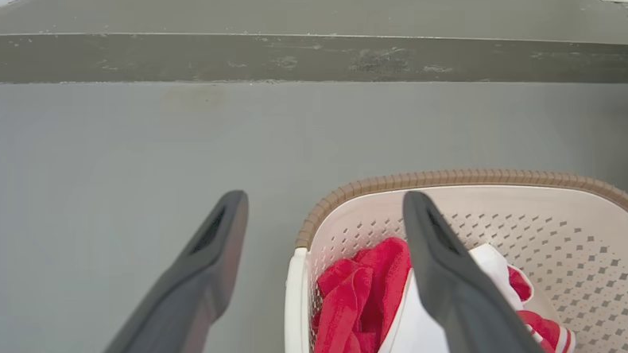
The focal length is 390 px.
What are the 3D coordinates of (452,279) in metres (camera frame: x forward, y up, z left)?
(0.075, -0.020, -0.027)

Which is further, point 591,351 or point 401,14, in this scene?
point 401,14

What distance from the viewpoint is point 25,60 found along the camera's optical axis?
0.508 m

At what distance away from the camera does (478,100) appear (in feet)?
1.874

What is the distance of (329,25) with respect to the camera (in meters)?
0.534

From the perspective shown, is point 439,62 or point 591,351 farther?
point 439,62

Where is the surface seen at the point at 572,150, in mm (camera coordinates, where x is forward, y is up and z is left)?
(523, 36, -353)

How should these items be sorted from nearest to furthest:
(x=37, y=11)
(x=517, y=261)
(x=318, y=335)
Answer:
(x=318, y=335) < (x=517, y=261) < (x=37, y=11)

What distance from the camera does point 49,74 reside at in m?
0.528

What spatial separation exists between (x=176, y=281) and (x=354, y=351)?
0.239 m

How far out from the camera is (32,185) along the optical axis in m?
0.439

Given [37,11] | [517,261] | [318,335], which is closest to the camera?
[318,335]

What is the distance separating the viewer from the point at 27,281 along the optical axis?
37.4cm

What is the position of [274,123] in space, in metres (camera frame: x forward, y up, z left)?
(0.518, 0.071, 0.053)

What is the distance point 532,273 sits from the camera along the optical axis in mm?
378

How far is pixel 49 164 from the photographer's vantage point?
458 mm

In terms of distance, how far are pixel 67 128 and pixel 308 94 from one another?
0.322 meters

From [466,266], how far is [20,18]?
2.093 ft

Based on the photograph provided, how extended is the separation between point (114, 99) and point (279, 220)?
297 millimetres

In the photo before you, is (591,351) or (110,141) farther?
(110,141)

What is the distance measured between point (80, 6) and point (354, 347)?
0.558 m

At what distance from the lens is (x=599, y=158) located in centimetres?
51.7
